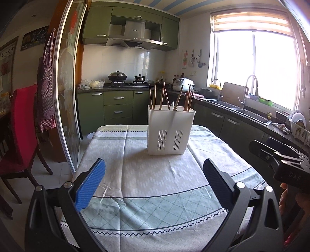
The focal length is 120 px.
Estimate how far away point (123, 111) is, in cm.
184.2
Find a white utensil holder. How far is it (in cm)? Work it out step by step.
Pixel: (170, 132)
Endpoints: (147, 129), (190, 130)
Apparent span = sqrt((190 - 147)^2 + (130 - 129)^2) = 43 px
Actual span: about 13.8 cm
Distance = focal length * actual span / apparent span = 120 * 13.8 / 43 = 38.5 cm
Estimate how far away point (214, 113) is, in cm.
101.8
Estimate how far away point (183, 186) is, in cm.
27.8
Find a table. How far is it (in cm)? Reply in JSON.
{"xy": [135, 186], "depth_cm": 27.0}
